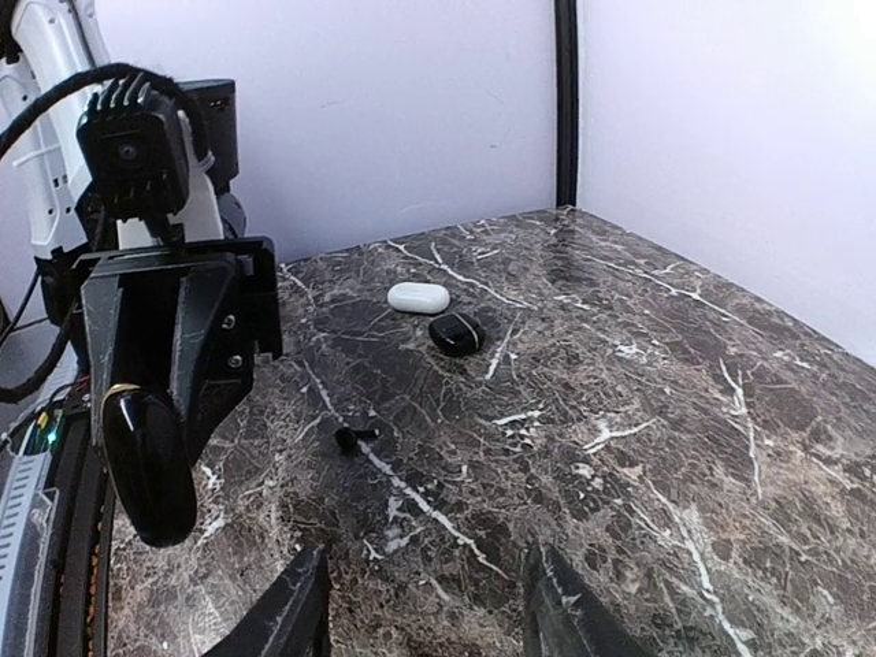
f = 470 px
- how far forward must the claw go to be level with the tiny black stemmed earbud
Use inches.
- The along-axis distance from the fingertips to the tiny black stemmed earbud works out to 8.2 inches.
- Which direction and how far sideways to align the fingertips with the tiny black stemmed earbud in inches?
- The side offset from the fingertips to the tiny black stemmed earbud works out to 2.3 inches left.
